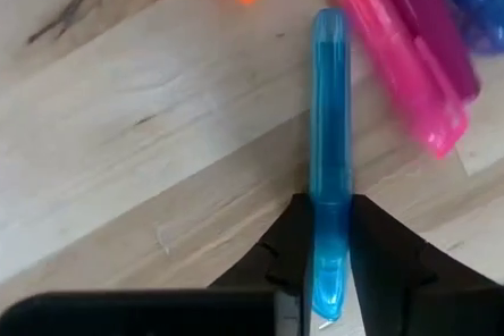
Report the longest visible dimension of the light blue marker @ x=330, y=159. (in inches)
My estimate is 3.6 in.
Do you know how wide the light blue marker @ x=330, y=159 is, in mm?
Somewhere near 11 mm.
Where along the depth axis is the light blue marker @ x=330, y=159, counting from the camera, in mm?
Maybe 100 mm.
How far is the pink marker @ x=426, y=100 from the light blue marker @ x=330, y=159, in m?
My estimate is 0.030 m.
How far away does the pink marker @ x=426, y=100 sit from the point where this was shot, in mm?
The camera is 98 mm from the pink marker @ x=426, y=100.
